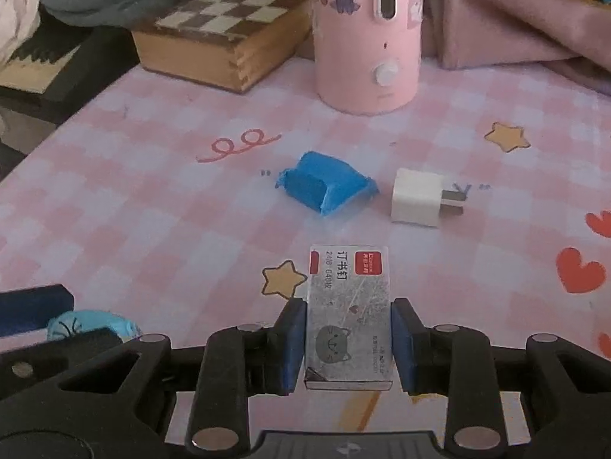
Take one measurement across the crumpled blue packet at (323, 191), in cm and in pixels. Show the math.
Real size ≈ 3.6 cm
Opposite edges: (312, 208), (343, 161)
Apparent size = √((343 - 312)² + (208 - 161)²) = 56 px
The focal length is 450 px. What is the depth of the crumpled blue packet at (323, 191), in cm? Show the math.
Distance = focal length × real size / apparent size = 450 × 3.6 / 56 = 28.9 cm
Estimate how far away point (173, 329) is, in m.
0.23
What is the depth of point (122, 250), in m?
0.27
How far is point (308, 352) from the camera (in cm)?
13.3
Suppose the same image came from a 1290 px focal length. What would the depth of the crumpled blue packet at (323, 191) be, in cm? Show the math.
Distance = focal length × real size / apparent size = 1290 × 3.6 / 56 = 82.9 cm
